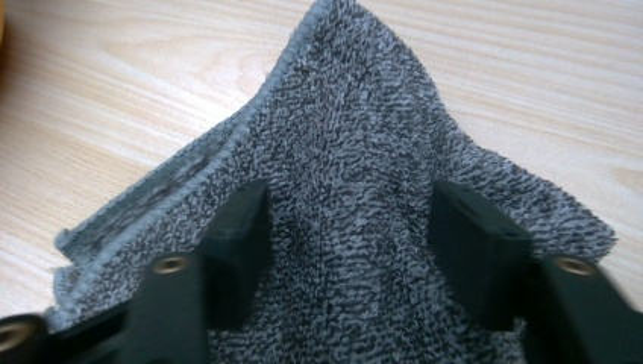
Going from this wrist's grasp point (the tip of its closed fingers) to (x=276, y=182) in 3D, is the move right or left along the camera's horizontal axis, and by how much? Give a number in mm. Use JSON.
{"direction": "left", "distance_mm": 23}

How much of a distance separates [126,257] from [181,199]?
0.022 meters

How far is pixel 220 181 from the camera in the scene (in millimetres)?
108

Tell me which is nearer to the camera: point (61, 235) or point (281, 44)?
point (61, 235)

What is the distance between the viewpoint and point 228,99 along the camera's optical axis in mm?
154

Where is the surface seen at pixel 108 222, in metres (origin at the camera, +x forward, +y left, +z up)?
(0.104, 0.068, -0.013)

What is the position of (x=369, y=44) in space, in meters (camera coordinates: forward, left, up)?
(0.128, -0.019, 0.053)

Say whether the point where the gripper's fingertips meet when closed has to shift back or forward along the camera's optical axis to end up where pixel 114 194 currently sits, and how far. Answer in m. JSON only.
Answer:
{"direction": "forward", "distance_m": 0.022}

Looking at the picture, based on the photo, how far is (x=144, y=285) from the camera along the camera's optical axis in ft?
0.189

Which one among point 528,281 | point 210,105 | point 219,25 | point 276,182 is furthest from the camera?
point 219,25

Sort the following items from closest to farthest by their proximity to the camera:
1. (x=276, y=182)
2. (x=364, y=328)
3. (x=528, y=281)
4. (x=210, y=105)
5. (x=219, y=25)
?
(x=528, y=281), (x=364, y=328), (x=276, y=182), (x=210, y=105), (x=219, y=25)

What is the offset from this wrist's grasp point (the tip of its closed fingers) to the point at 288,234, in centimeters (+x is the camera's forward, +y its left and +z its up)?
(-1.2, 1.9, -0.9)

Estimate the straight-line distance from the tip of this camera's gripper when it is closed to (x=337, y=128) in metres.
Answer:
0.026

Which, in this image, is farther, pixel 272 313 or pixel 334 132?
pixel 334 132

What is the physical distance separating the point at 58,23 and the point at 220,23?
0.093 metres

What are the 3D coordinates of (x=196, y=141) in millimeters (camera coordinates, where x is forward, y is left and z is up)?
(125, 47, 15)

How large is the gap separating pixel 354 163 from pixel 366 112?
23mm

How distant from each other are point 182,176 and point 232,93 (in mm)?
59

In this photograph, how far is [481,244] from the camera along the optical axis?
0.229ft

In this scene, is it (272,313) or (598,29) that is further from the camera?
(598,29)

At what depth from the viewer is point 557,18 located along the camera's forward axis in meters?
0.170

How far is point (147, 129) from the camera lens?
0.149 meters

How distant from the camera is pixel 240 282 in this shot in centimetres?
6.9

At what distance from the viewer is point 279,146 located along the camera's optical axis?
0.375 feet

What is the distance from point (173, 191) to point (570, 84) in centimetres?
17.6

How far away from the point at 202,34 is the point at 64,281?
0.134 metres

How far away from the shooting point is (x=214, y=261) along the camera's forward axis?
0.067 metres
